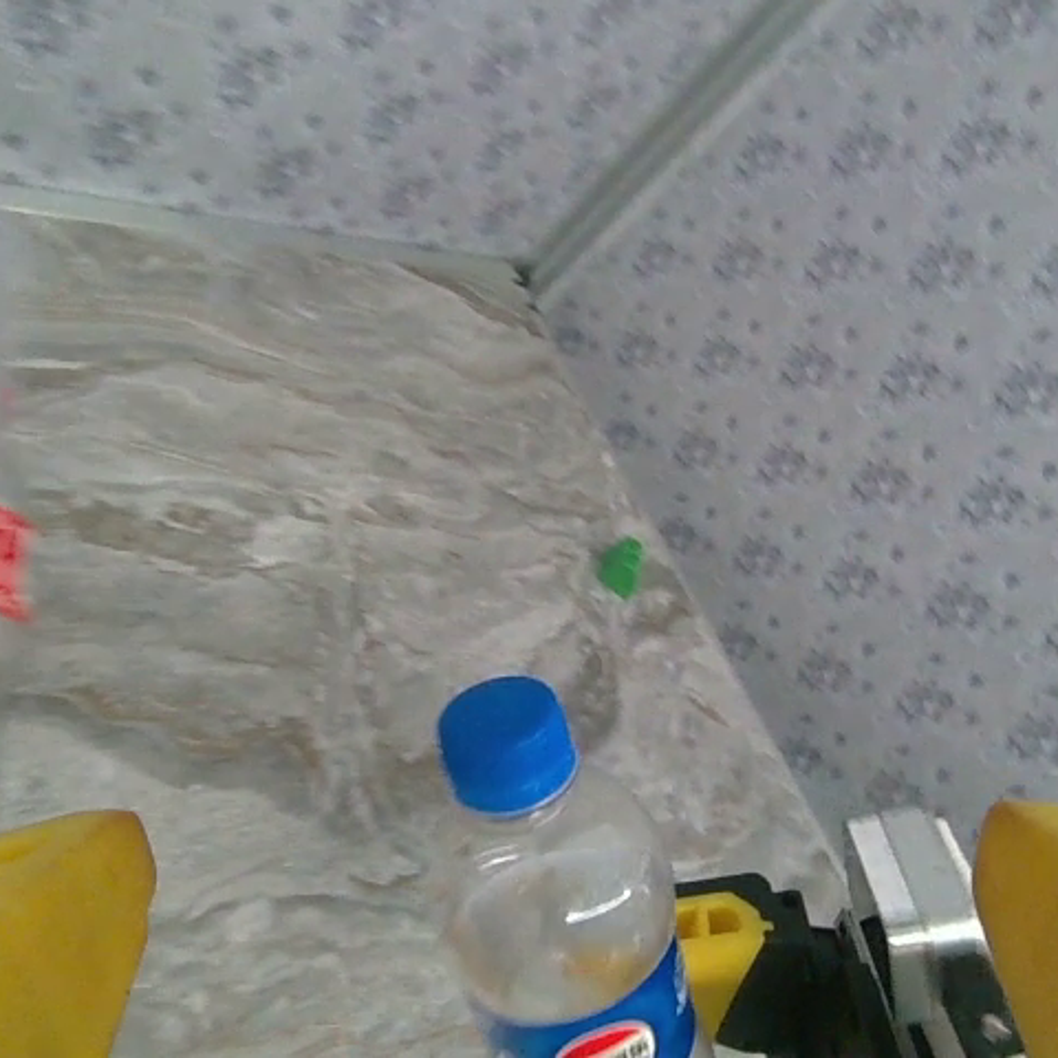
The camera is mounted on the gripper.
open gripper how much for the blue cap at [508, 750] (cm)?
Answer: 2.9
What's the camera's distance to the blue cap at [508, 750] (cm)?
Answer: 19.2
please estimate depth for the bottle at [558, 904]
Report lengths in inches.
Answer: 8.0
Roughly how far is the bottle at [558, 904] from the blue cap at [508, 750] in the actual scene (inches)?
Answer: 1.7
